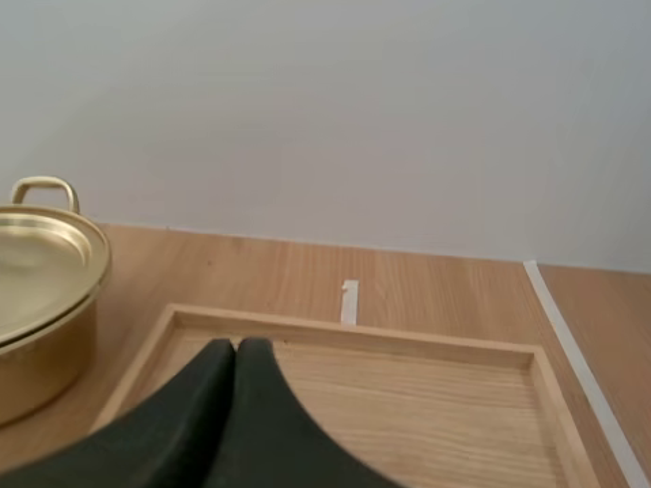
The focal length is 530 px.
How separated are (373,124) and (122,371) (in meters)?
0.279

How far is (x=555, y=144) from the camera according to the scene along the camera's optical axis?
0.451 metres

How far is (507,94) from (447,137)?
2.30 inches

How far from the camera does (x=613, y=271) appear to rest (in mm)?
504

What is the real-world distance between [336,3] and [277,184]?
0.548 feet

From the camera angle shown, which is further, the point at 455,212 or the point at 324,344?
the point at 455,212

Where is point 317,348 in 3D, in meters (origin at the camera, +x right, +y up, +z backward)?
(-0.006, -0.072, -0.371)

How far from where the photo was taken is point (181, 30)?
1.387 ft

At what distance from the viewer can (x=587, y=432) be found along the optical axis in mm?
333

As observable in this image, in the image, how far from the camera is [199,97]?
1.481 ft

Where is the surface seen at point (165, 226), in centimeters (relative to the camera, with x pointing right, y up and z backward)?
(-16.3, 1.8, -52.6)

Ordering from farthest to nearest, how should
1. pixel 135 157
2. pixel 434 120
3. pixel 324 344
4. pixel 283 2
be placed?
pixel 135 157 > pixel 434 120 > pixel 283 2 > pixel 324 344

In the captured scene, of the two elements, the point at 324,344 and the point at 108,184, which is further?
the point at 108,184

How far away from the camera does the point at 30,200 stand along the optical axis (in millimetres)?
521

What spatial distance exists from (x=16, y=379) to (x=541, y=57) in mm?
430

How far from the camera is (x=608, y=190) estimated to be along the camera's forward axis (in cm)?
46.9

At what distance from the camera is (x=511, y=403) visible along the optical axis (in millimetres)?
339

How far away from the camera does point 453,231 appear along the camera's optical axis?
0.501 meters

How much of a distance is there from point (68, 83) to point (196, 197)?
6.05 inches

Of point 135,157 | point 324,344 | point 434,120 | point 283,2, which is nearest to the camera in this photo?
point 324,344

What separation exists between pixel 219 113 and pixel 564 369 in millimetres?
341

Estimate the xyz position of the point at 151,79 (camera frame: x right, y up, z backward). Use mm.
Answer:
(-152, 144, -446)
